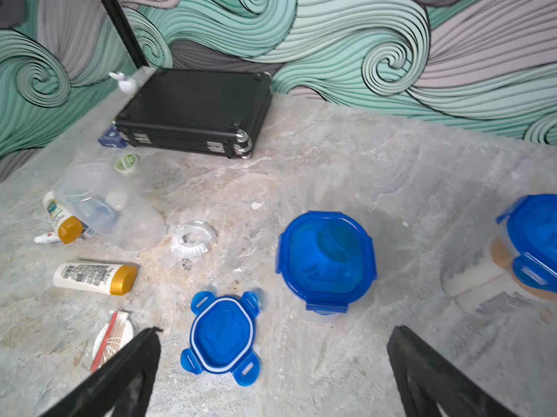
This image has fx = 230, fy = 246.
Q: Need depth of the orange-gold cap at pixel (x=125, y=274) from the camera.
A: 360mm
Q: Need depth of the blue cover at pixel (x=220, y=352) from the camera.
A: 308mm
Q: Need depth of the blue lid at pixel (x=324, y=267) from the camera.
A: 209mm
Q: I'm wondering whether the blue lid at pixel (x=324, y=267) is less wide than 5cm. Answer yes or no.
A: no
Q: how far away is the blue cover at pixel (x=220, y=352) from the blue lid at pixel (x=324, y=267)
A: 199mm
